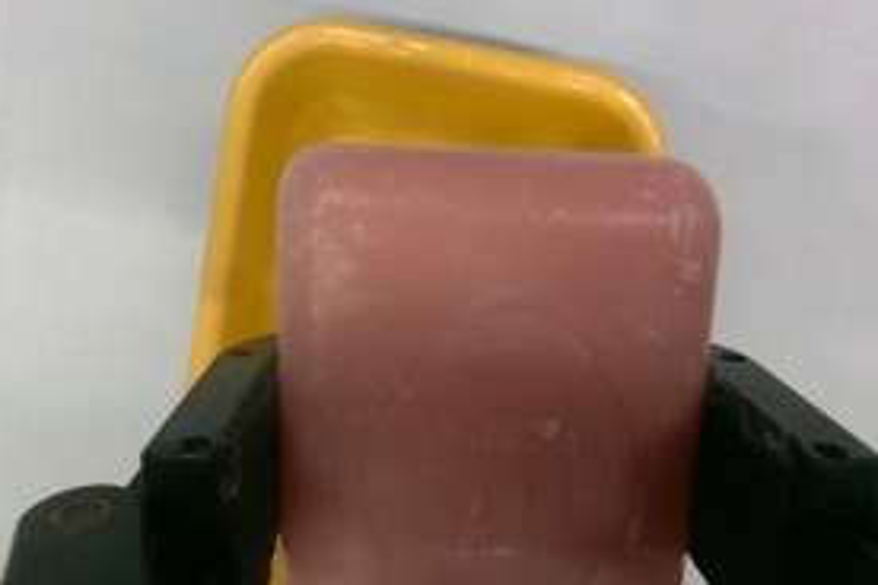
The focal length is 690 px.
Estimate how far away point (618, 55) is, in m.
0.177
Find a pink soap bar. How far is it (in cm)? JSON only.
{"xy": [497, 275], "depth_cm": 7.5}
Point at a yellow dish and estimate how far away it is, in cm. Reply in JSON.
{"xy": [348, 81], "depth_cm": 15.0}
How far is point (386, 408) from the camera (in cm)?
7.8
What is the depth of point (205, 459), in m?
0.067
